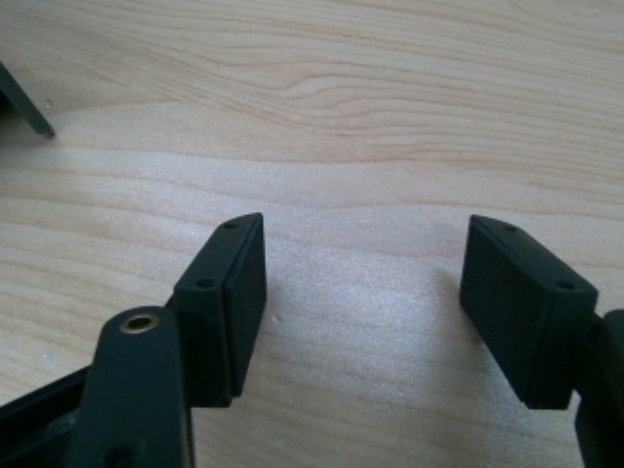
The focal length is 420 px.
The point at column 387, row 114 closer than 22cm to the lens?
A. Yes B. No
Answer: A
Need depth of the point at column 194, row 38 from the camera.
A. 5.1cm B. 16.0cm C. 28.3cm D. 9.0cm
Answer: B
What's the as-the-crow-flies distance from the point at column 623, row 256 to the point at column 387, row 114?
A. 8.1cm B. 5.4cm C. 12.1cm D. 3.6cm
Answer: A
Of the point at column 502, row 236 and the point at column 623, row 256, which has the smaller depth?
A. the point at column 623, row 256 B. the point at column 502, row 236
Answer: B
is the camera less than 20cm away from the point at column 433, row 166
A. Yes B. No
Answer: A
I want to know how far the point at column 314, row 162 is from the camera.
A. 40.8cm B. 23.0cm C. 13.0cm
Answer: C
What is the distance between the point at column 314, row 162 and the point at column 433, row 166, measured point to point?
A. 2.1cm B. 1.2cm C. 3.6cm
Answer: C
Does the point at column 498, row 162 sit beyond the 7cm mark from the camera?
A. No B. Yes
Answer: B
